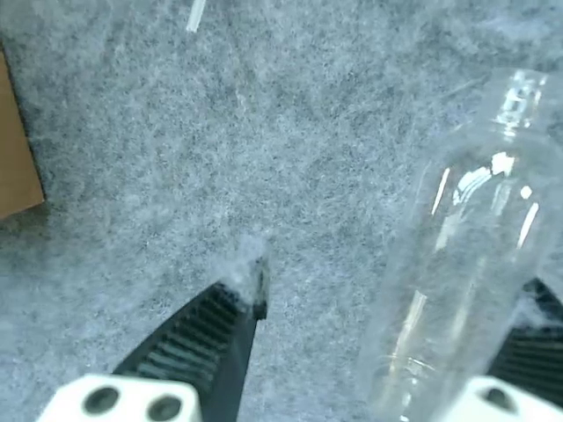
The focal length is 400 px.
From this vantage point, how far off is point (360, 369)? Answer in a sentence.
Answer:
From the lens, point (360, 369) is about 16.3 centimetres away.
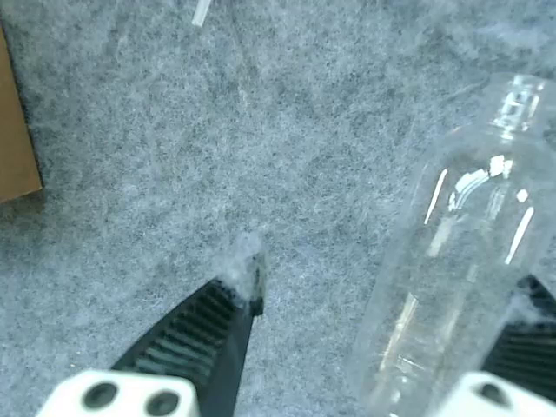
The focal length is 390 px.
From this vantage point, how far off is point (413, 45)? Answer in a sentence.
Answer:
From the lens, point (413, 45) is about 12.7 centimetres away.
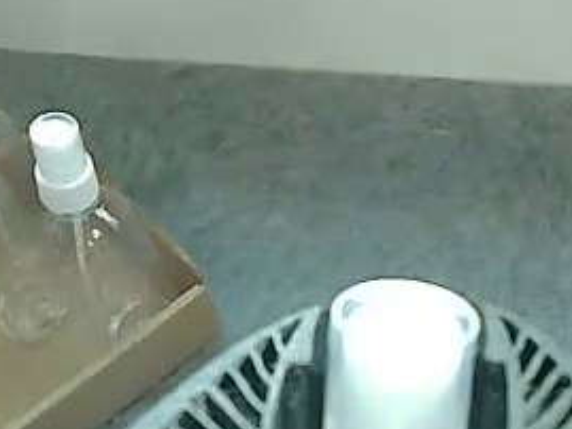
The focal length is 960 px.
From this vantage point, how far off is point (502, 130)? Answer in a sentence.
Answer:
From the lens, point (502, 130) is about 54.1 centimetres away.
